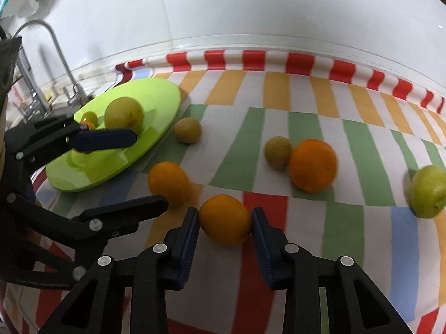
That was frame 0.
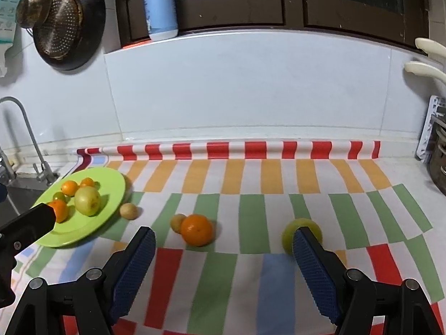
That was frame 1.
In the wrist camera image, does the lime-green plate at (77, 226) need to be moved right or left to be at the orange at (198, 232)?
Right.
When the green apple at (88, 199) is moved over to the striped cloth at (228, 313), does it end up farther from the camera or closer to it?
Closer.
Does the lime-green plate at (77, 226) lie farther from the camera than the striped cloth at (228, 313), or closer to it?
Farther.
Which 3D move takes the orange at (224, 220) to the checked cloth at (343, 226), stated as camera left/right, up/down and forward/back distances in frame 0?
9.2 centimeters to the right, 1.8 centimeters down, 1.6 centimeters forward.
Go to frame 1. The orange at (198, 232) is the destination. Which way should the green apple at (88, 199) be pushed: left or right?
Right.
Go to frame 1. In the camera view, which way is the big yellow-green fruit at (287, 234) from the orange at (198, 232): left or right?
Right.
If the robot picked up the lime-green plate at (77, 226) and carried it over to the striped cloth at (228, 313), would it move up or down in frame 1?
Down.
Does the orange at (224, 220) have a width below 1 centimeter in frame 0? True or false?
False.
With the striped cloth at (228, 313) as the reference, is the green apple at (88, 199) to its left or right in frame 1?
Left.
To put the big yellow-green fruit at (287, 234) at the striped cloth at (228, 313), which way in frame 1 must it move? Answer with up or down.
Down.
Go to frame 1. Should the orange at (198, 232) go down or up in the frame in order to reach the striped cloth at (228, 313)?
Down.
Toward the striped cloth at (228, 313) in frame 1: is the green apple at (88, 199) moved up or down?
Down.
